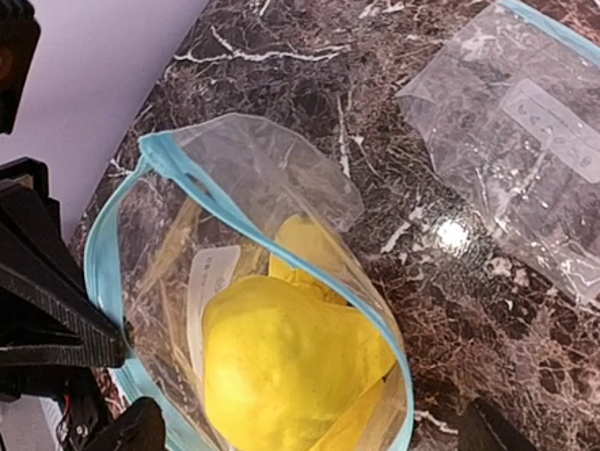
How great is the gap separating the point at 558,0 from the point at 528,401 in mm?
262

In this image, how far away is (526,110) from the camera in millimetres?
263

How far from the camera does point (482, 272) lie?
0.255 metres

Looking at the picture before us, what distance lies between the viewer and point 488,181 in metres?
0.268

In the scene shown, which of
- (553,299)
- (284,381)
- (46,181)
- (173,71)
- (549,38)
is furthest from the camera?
(173,71)

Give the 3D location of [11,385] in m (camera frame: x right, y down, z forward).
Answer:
(-0.300, 0.171, 0.405)

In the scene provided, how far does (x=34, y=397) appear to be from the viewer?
0.551 meters

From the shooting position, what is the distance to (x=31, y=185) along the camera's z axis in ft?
0.634

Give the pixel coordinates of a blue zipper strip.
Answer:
(215, 197)

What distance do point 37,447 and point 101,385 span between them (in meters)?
0.201

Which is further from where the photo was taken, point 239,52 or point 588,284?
point 239,52

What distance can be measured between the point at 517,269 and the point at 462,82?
136 millimetres

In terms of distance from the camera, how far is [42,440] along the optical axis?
1.679ft

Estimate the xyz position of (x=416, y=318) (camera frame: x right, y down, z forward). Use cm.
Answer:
(7.0, 5.7, 27.4)

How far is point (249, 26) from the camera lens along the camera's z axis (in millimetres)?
477

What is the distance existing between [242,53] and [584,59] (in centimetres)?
34.0

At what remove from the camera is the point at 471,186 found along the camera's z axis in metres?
0.274

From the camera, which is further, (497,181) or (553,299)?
(497,181)
